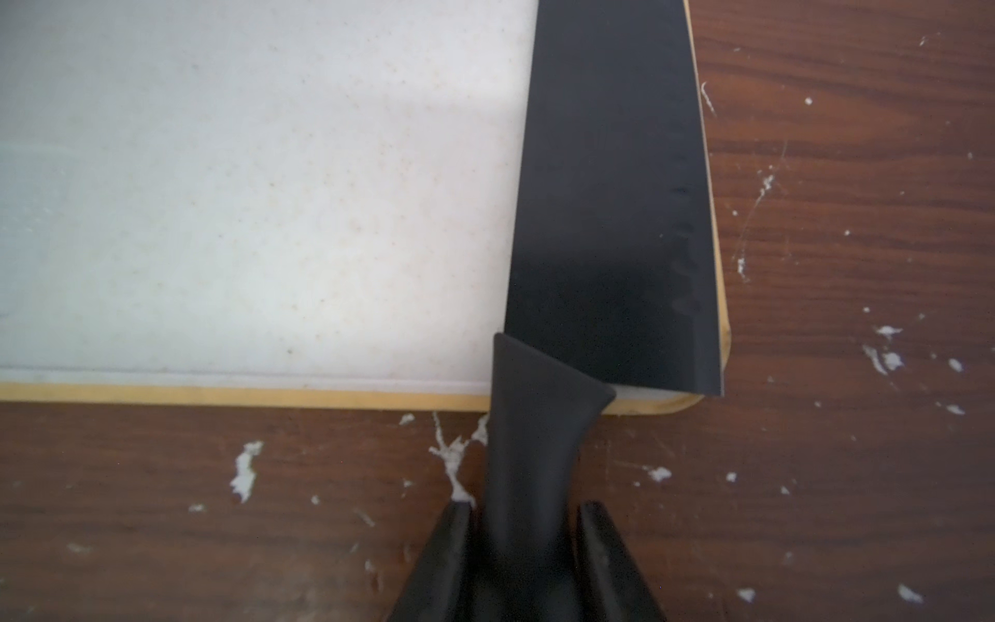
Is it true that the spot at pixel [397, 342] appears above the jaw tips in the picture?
Yes.
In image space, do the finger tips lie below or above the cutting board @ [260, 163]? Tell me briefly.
In the image, the finger tips are below the cutting board @ [260, 163].
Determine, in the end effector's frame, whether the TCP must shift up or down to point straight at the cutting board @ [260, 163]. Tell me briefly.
Shift up.
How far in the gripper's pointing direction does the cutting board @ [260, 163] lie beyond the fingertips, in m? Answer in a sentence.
The forward distance from the fingertips along the tool axis to the cutting board @ [260, 163] is 0.065 m.
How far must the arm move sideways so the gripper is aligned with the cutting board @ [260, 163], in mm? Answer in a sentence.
Measured sideways from the fingers, the position of the cutting board @ [260, 163] is 87 mm left.
